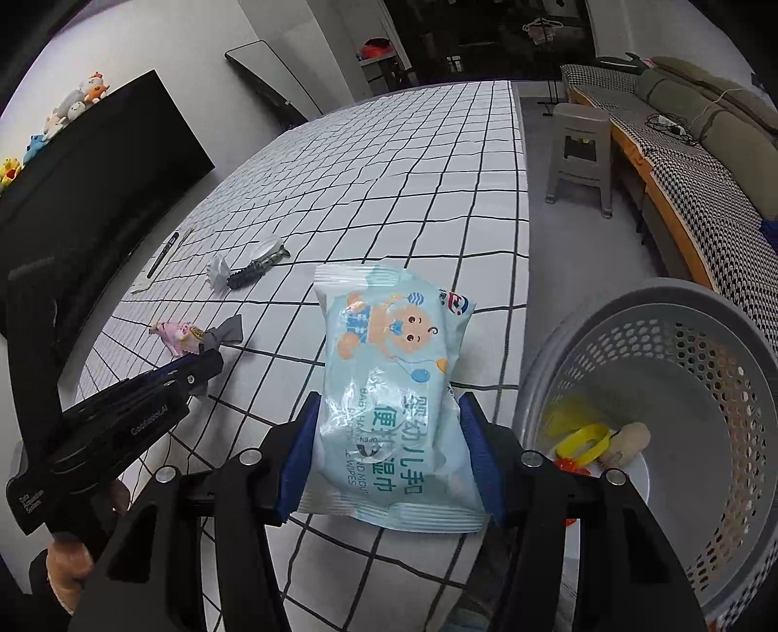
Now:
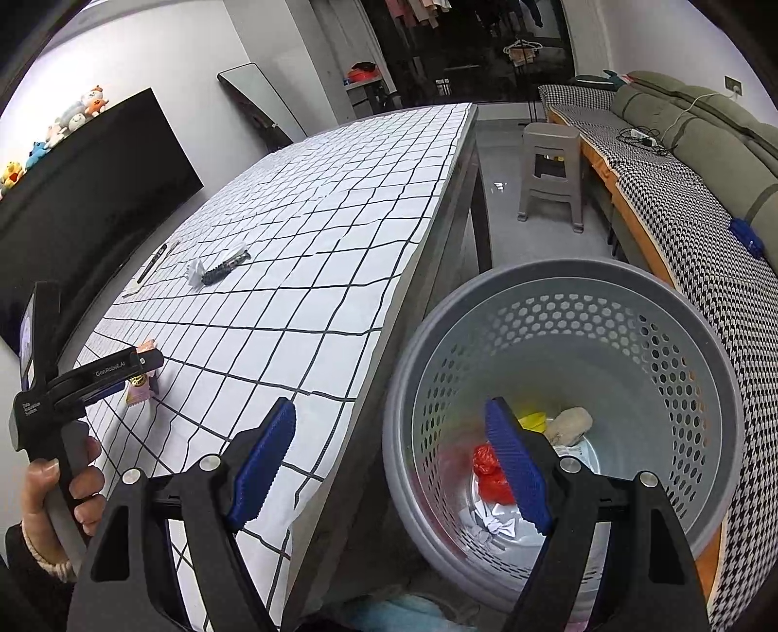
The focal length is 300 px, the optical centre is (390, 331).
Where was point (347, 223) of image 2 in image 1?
[419, 218]
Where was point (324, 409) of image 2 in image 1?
hidden
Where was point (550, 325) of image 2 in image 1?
[636, 348]
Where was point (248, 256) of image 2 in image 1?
[287, 254]
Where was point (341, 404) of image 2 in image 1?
hidden
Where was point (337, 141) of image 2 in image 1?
[367, 116]
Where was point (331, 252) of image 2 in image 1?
[408, 257]
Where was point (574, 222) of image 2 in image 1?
[604, 208]
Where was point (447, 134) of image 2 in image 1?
[501, 115]
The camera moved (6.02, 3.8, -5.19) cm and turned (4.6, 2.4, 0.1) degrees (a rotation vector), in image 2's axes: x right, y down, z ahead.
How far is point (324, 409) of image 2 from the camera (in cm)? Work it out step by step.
Match in image 1: hidden, so can't triangulate
Depth by eye ≈ 16.5 cm
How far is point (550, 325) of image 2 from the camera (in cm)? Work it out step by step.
Match in image 1: (636, 348)
Lens distortion: too large to triangulate
Depth by eye ≈ 26.7 cm
